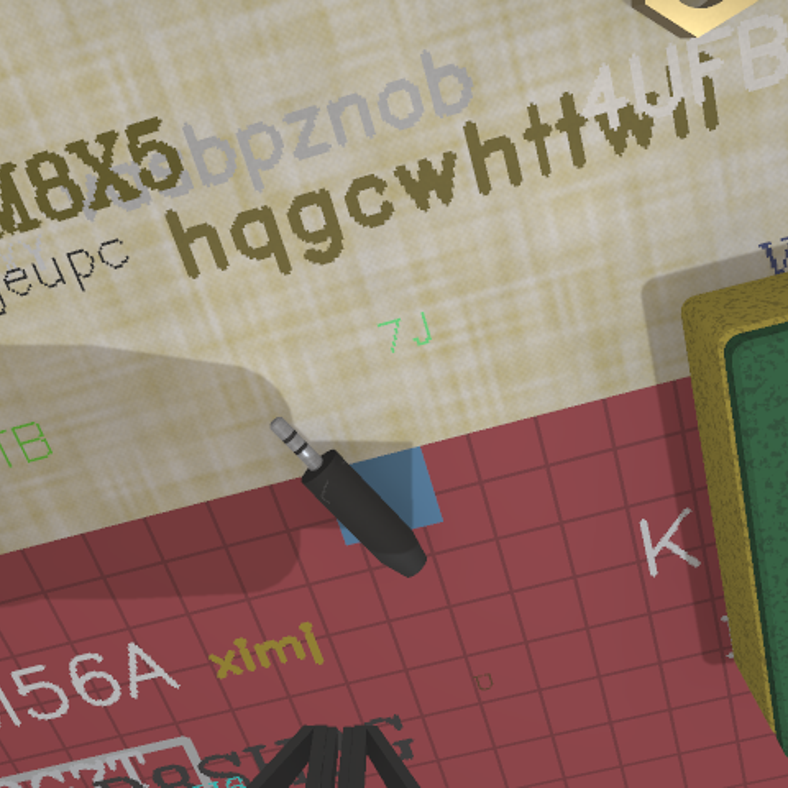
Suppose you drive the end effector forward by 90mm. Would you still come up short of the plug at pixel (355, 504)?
No.

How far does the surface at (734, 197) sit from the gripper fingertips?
~124mm.

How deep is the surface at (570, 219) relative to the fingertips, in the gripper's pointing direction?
~73mm.

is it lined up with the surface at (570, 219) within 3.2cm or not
No.

